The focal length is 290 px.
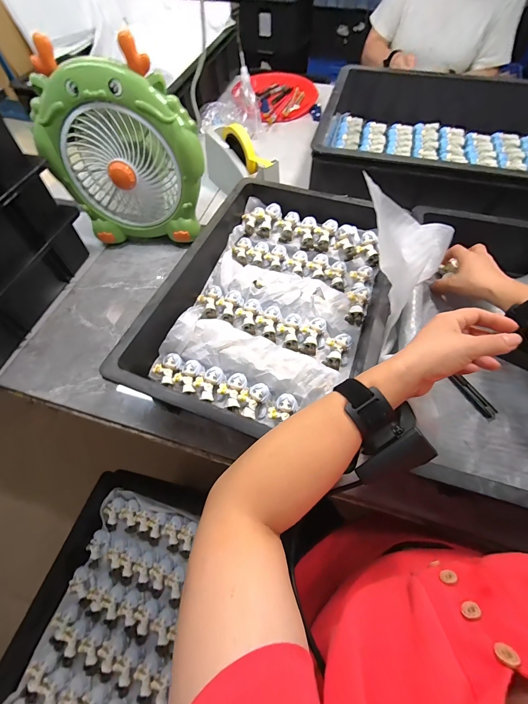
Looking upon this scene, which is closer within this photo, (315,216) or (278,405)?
(278,405)

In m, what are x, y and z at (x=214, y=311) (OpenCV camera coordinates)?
(-0.080, -0.066, 0.470)

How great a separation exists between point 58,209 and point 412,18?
112.0 cm

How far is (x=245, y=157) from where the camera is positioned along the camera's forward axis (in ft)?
1.940

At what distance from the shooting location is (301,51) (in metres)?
1.657

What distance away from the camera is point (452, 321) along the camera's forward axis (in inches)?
11.62

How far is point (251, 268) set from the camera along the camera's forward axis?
51.8 cm

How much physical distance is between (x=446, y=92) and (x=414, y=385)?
0.909 metres

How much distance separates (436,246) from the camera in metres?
0.441

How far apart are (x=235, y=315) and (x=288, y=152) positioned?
22.15 inches

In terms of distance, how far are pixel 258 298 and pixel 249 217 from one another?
17.8 cm

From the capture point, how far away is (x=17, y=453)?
5.776 ft

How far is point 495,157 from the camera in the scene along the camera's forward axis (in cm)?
65.5

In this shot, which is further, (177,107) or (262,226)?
(262,226)

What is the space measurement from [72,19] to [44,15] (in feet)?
0.220

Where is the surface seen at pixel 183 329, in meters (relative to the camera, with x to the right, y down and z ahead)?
(-0.114, -0.032, 0.413)

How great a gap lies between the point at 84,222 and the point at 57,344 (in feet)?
0.765

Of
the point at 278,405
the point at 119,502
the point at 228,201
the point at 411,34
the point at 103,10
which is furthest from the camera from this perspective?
the point at 411,34

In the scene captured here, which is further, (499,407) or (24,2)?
(24,2)

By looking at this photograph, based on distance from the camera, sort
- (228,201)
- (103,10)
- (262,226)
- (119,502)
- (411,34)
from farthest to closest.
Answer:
(411,34) → (103,10) → (119,502) → (262,226) → (228,201)

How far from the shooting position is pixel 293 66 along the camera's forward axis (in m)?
1.730

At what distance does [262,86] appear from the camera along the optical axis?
0.869 metres

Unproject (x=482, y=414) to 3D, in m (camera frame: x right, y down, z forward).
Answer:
(0.306, 0.087, 0.408)
